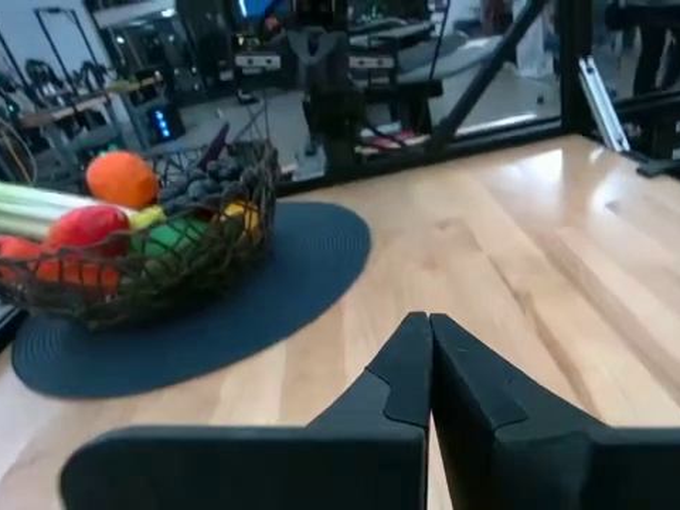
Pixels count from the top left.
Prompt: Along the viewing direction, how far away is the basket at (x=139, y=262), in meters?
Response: 0.378 meters

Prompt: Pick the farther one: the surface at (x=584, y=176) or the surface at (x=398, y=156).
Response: the surface at (x=398, y=156)

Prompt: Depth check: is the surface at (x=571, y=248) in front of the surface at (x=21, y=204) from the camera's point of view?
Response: yes

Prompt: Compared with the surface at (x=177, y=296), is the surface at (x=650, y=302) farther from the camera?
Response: no

